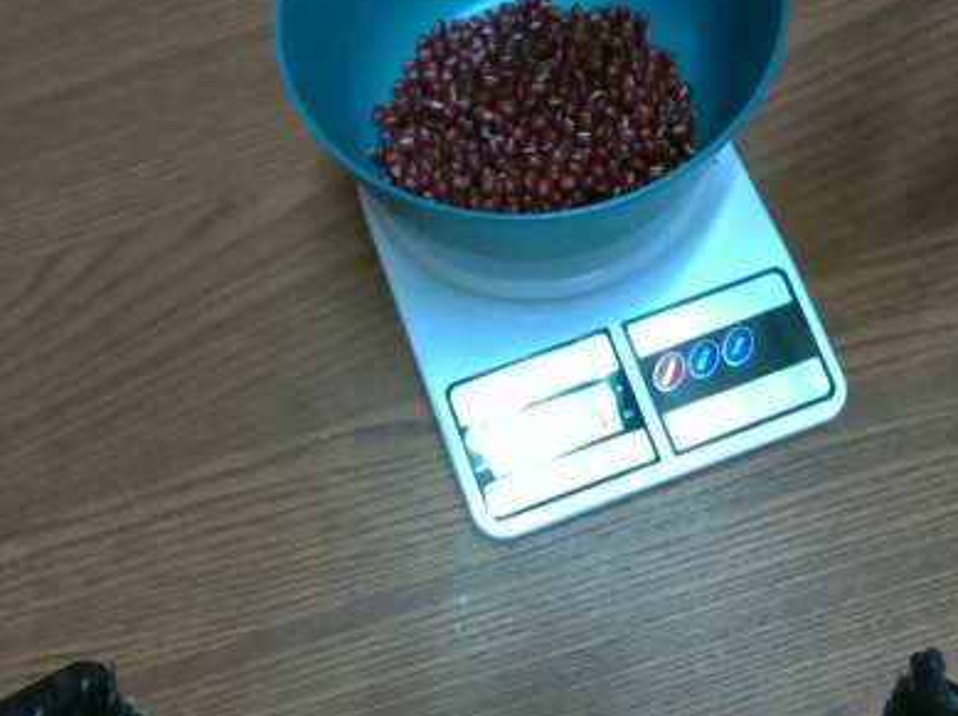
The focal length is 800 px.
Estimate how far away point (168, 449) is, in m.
0.33
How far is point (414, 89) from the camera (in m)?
0.32
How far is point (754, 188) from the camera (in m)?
0.33
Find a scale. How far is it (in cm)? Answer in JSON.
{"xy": [624, 367], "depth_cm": 30.8}
